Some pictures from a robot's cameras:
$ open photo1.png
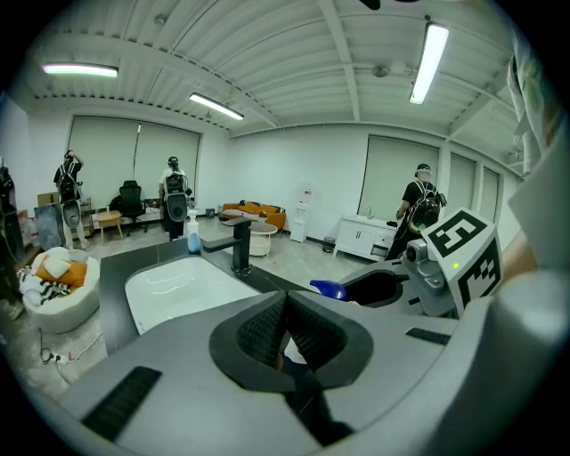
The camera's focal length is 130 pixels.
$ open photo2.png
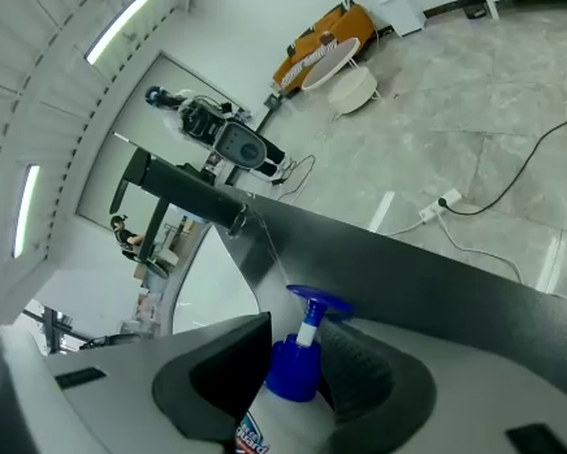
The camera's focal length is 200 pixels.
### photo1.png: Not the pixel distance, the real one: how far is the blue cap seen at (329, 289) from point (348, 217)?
2.57 meters

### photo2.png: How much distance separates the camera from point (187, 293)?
0.52 meters

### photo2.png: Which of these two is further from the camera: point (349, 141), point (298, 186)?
Point (298, 186)

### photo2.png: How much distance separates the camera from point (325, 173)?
1.56 meters

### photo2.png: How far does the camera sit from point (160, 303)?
3.63 meters

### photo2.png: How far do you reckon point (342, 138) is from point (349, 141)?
0.10 meters

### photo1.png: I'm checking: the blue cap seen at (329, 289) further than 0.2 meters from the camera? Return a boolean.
False

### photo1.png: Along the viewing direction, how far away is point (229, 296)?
0.38 meters

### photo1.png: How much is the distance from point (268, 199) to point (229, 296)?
3.52 meters

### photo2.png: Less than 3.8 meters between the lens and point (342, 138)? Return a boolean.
True

